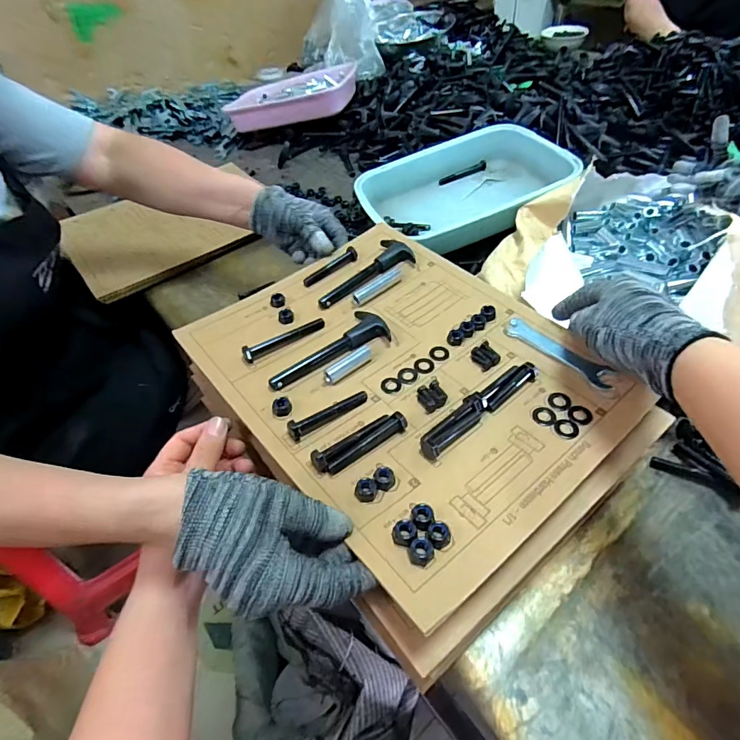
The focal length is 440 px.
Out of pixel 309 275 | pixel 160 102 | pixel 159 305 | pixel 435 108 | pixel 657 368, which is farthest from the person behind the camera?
pixel 160 102

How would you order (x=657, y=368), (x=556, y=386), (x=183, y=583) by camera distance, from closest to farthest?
(x=657, y=368) → (x=183, y=583) → (x=556, y=386)

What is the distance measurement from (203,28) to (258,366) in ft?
4.502

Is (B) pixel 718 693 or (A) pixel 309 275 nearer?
(B) pixel 718 693

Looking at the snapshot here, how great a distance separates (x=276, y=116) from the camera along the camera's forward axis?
1.013m

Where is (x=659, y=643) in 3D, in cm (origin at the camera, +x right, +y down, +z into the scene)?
(22.7, 21.4, 34.5)

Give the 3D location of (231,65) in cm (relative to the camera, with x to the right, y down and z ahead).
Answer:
(-43.3, -94.9, 136.9)

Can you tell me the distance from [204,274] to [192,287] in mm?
45

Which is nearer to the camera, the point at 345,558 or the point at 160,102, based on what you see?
the point at 345,558

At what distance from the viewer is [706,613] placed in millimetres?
354

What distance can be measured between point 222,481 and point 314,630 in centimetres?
69.4

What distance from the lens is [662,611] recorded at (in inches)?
14.13

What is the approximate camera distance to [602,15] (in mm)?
2038

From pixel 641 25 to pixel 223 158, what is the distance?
1.183 metres

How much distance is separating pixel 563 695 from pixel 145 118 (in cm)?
140.8

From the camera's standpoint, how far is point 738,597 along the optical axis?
1.185ft

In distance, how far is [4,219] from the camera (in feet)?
1.748

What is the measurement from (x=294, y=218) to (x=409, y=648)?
46.5 cm

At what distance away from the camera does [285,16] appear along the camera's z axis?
1.375 m

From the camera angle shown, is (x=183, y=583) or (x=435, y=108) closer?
(x=183, y=583)

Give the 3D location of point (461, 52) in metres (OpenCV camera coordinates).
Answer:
(0.247, -0.861, 1.189)

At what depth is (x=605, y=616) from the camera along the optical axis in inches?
14.05

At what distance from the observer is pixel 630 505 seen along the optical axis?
418mm
